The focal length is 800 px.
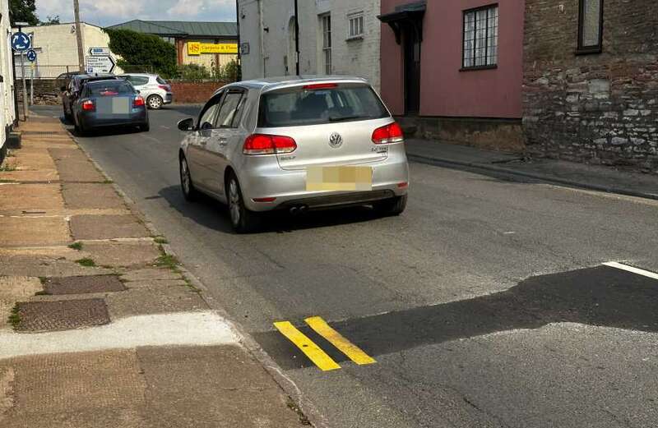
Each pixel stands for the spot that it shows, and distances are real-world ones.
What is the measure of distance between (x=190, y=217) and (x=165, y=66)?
180ft

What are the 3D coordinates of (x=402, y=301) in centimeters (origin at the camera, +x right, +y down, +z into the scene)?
(56, 66, 609)

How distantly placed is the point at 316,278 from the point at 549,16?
10162mm

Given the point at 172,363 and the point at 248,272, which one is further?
the point at 248,272

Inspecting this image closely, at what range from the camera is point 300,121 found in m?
8.63

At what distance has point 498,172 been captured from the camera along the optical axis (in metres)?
14.3

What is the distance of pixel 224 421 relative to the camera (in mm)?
3961

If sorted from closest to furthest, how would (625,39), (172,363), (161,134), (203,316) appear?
(172,363) < (203,316) < (625,39) < (161,134)

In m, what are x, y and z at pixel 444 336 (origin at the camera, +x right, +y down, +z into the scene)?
(0.76, 0.81, 5.27)

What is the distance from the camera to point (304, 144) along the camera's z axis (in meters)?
8.48

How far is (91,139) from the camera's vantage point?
932 inches

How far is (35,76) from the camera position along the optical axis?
5584 cm

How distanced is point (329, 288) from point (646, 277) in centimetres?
257

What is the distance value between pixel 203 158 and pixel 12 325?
5.11 m

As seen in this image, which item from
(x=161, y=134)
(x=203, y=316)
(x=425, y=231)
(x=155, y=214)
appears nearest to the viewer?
(x=203, y=316)

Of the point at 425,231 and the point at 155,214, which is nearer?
the point at 425,231

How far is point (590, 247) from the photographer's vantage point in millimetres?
7641

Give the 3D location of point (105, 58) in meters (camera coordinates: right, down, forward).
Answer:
(-12.32, -8.58, 44.19)

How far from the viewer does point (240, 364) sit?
4.80 metres

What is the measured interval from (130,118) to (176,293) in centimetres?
1895

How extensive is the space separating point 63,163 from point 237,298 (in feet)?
36.0

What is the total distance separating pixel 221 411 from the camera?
4078 mm

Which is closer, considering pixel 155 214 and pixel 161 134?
pixel 155 214
